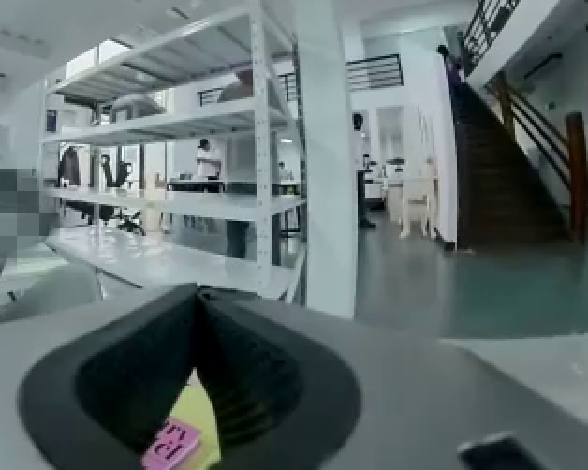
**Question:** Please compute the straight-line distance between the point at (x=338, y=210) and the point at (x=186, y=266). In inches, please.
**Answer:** roughly 35.1 in

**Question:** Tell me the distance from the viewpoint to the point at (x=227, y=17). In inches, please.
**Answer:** Somewhere near 37.1 in.

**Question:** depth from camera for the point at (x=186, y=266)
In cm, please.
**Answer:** It's about 160.4 cm away.

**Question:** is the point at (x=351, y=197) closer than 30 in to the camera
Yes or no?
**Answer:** no

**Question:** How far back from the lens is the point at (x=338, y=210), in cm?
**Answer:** Approximately 145.3 cm.

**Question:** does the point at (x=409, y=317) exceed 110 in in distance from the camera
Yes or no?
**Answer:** no

